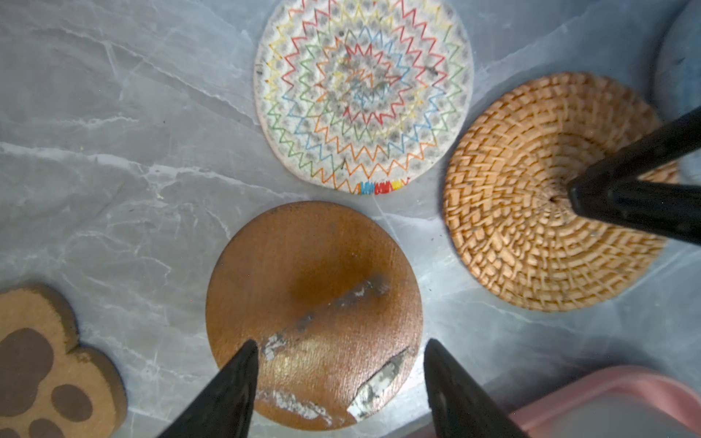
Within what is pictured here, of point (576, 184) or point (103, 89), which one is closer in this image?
point (576, 184)

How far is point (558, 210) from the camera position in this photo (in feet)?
0.394

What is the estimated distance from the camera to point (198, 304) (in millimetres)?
136

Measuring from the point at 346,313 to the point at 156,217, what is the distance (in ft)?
0.369

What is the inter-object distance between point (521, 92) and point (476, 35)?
3.5 cm

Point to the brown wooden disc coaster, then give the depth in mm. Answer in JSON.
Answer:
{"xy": [315, 273], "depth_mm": 120}

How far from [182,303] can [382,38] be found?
166 millimetres

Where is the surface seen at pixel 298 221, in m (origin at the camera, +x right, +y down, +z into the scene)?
(-0.021, 0.003, 0.119)

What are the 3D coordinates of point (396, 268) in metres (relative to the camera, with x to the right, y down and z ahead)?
(0.026, 0.024, 0.117)

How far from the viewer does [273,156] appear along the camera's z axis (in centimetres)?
13.0

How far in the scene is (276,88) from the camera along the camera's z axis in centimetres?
12.1

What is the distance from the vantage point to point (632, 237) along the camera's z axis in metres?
0.118

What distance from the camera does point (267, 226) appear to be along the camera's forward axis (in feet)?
0.395

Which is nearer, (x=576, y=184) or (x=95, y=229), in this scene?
(x=576, y=184)

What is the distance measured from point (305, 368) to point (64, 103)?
0.185m

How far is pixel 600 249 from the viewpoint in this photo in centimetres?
11.9

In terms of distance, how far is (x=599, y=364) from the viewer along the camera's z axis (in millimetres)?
127
